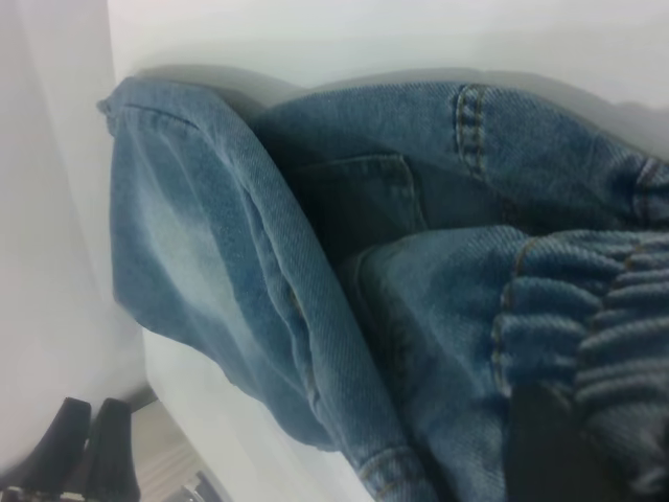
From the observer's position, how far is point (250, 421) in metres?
0.632

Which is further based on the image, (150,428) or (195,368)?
(150,428)

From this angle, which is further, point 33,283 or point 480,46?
point 33,283

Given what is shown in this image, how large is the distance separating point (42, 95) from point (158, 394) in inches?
23.06

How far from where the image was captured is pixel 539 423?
10.6cm

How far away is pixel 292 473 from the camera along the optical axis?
602mm

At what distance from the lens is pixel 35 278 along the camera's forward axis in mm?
665

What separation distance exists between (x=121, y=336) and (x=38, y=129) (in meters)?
0.443

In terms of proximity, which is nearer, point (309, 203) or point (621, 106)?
point (621, 106)

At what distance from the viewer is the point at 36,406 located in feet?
2.904

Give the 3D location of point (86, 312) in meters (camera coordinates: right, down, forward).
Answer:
(-0.298, 0.069, 0.785)

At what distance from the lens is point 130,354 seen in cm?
95.8

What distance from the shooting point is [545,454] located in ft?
0.318

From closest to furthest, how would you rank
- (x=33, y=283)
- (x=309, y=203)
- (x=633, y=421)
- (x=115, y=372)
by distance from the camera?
(x=633, y=421) < (x=309, y=203) < (x=33, y=283) < (x=115, y=372)

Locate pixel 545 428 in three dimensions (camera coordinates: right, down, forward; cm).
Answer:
(3.5, 2.8, 10.4)

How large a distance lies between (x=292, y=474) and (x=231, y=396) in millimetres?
99

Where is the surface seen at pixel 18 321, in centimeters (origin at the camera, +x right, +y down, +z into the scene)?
(-34.0, 7.1, 70.2)

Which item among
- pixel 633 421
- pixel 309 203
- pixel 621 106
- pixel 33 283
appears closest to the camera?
pixel 633 421

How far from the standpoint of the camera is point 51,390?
0.881 m

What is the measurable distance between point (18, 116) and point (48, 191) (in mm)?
101

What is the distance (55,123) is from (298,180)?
329mm

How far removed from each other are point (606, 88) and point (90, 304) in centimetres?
70.6

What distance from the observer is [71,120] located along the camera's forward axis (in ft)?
1.733
